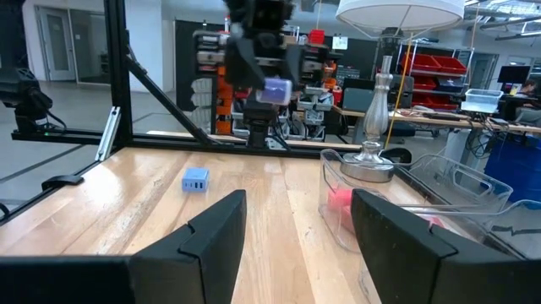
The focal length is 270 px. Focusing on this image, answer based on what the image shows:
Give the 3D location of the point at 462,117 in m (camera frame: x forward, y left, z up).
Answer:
(2.384, -1.682, 0.313)

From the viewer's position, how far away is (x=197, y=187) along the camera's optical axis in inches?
20.39

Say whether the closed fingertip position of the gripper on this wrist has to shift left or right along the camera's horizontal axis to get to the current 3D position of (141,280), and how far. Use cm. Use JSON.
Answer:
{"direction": "left", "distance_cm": 2.9}

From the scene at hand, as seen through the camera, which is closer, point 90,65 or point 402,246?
point 402,246

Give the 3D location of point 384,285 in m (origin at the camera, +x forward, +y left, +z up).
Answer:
(0.081, -0.034, -0.039)

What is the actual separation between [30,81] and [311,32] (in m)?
2.009

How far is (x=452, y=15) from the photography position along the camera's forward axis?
0.501 metres

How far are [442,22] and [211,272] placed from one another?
25.28 inches

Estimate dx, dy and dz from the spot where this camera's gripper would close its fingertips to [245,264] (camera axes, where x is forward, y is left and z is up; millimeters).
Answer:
(239, 44, -124)

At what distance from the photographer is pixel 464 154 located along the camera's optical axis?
2790 millimetres

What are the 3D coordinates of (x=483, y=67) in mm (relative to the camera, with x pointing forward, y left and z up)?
(4352, -3403, 1377)

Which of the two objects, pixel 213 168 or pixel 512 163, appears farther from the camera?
pixel 512 163

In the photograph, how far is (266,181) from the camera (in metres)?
0.601

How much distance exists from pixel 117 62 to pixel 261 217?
52.0 centimetres

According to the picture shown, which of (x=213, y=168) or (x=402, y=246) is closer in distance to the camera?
(x=402, y=246)

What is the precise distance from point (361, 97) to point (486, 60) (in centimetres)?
359.1

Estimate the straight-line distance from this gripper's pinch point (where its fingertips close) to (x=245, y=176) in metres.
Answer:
0.507

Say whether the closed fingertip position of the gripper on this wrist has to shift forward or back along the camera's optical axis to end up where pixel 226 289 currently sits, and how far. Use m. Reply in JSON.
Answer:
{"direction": "back", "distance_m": 0.030}

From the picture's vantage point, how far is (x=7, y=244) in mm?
342

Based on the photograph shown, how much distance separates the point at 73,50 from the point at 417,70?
557.1 cm

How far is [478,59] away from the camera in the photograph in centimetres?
434.0

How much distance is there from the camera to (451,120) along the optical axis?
2.321 meters

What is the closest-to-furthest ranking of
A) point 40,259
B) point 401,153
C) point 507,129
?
1. point 40,259
2. point 401,153
3. point 507,129

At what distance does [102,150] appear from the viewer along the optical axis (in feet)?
2.100

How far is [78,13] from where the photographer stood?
4.714 metres

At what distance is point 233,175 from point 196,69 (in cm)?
31.2

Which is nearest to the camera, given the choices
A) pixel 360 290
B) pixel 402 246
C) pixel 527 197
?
pixel 402 246
